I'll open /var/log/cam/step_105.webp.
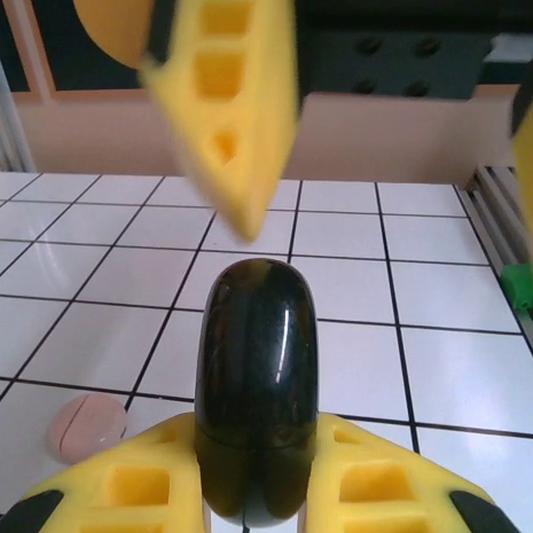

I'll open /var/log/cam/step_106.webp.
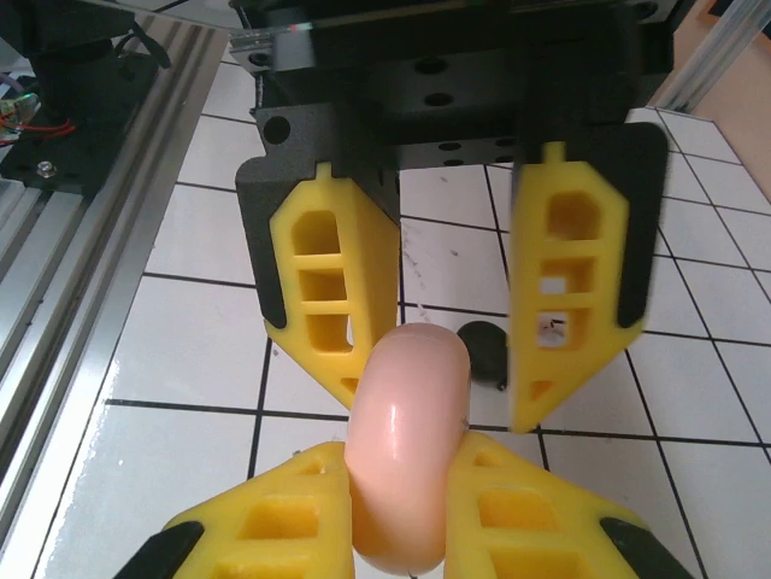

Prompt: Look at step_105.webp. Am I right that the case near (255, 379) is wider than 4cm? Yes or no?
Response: no

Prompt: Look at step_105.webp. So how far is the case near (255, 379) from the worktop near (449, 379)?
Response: 31.4cm

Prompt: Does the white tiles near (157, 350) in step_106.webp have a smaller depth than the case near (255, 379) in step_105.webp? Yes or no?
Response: no

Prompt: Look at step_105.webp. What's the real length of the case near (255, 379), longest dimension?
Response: 4.5cm

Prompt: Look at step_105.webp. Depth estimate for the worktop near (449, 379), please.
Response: 33.4cm

